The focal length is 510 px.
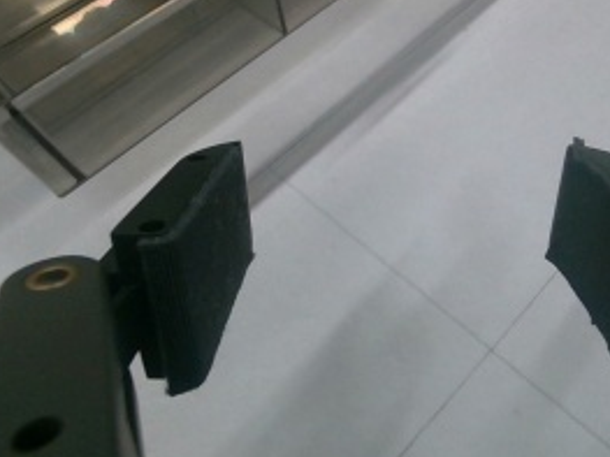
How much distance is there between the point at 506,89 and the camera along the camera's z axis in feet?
0.551

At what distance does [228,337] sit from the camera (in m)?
0.144

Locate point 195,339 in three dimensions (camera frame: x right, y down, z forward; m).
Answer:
(-0.017, 0.018, 0.085)

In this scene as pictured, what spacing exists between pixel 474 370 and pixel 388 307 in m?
0.028

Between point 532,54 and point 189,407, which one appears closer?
point 189,407

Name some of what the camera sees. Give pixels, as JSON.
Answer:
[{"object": "clear box", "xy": [96, 54]}]

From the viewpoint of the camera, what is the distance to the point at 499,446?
11.5 cm

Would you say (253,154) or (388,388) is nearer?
(388,388)

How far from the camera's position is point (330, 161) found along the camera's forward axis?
0.168m

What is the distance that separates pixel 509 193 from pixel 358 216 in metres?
0.047

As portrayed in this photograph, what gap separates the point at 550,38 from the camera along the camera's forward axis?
0.175 meters

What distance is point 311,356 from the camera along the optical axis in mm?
136

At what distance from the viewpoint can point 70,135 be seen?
0.127m

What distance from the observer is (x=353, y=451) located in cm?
12.2

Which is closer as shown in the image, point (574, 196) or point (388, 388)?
point (574, 196)

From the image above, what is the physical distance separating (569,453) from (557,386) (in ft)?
0.051

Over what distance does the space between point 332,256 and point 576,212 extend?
0.074 m

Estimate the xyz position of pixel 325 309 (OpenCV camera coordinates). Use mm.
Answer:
(6, 23, 142)
